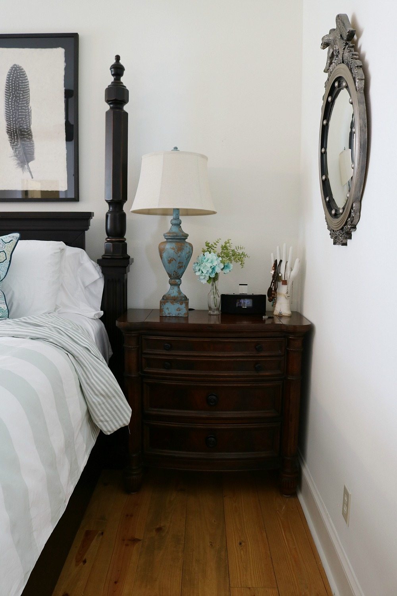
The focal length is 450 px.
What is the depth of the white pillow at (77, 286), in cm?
223.0
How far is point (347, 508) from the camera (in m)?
1.453
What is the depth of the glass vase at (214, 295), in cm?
219.3
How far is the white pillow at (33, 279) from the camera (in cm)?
199.4
